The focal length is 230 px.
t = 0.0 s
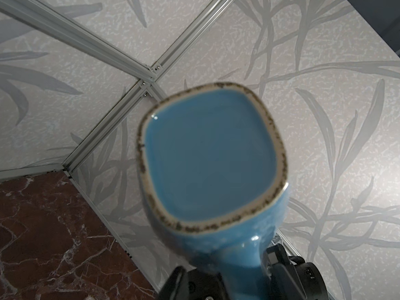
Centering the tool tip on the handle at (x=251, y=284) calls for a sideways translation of 0.4 in to the right.
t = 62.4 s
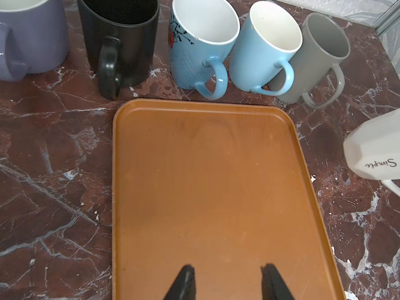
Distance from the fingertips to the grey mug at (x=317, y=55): 12.3 in.
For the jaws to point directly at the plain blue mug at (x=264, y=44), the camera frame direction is up.
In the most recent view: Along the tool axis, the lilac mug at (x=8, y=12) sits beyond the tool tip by 6.7 in.
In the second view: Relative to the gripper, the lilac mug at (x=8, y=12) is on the left.
